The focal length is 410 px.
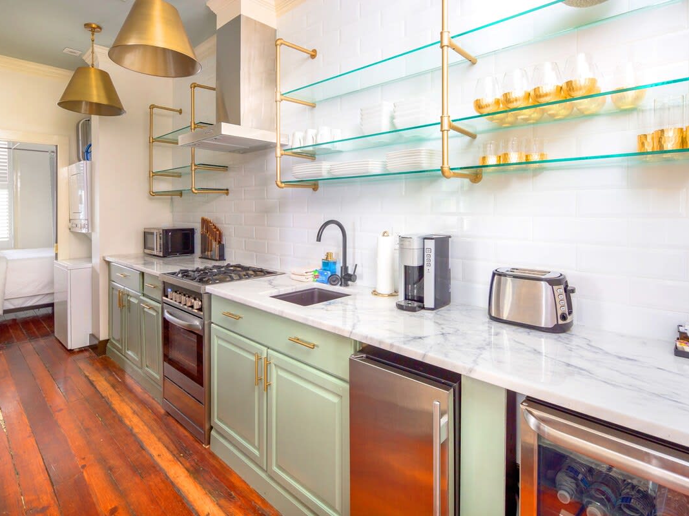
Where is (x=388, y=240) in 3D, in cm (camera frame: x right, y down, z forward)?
(22, -9, 207)

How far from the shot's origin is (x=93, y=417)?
260 cm

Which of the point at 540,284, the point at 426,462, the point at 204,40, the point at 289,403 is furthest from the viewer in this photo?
the point at 204,40

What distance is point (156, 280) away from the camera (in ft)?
9.23

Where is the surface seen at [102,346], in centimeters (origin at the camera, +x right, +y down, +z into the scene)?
(-226, 82, 372)

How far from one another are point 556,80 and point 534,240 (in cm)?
61

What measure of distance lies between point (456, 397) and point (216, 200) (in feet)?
9.63

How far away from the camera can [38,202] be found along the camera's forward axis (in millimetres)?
6367

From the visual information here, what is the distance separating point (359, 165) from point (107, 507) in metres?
1.99

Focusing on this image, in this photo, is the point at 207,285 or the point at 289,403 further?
the point at 207,285

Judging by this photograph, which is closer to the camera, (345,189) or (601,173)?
(601,173)

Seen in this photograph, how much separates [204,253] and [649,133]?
126 inches

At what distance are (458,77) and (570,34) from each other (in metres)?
0.47

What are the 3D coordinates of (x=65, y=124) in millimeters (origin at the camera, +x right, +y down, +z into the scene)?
(-3189, -1531, 4534)

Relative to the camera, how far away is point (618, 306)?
58.8 inches

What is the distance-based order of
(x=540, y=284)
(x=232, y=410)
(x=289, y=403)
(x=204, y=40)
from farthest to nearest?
(x=204, y=40) > (x=232, y=410) > (x=289, y=403) > (x=540, y=284)

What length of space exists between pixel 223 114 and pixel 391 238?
63.8 inches

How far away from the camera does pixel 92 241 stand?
13.3 feet

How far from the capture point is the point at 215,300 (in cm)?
222

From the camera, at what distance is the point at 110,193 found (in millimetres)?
3725

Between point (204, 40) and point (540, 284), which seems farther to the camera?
point (204, 40)

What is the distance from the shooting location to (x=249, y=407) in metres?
1.99

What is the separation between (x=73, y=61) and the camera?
4166mm
